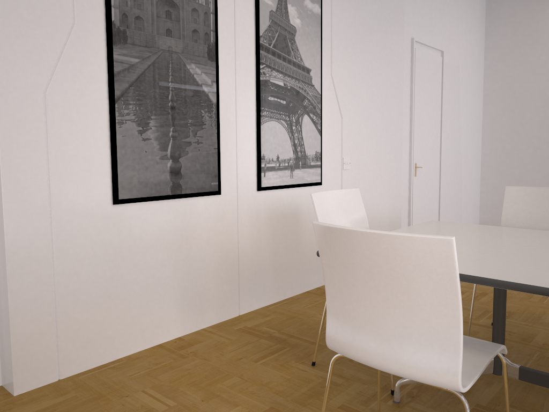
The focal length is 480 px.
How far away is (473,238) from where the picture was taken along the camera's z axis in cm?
236

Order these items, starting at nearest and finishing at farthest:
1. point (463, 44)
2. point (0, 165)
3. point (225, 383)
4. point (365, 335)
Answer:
1. point (365, 335)
2. point (0, 165)
3. point (225, 383)
4. point (463, 44)

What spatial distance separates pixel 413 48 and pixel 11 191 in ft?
15.1

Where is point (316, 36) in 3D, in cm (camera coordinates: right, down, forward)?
(34, -129, 385)

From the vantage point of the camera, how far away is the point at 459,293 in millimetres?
1323

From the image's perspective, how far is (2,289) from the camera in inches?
89.8

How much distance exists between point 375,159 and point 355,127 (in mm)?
462

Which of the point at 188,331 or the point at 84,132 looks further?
the point at 188,331

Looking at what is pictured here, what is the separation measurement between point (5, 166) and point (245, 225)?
1.62 m

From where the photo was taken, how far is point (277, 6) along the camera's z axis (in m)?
3.49

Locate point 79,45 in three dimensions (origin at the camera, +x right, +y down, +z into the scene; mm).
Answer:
(-995, -769, 2426)

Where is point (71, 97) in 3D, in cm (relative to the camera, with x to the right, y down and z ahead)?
(-103, -50, 241)

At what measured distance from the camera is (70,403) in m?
2.21

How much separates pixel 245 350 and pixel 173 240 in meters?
0.79

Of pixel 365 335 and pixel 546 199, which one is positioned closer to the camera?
pixel 365 335

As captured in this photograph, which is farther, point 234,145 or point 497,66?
point 497,66

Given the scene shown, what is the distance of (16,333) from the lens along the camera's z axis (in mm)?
2276

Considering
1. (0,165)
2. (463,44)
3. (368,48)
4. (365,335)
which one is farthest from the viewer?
(463,44)

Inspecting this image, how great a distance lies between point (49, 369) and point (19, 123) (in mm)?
1234

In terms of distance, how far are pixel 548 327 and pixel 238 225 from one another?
216 cm

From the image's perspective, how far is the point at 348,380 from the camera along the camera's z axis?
2.42 meters

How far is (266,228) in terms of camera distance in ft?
11.7

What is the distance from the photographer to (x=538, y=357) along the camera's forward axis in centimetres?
267
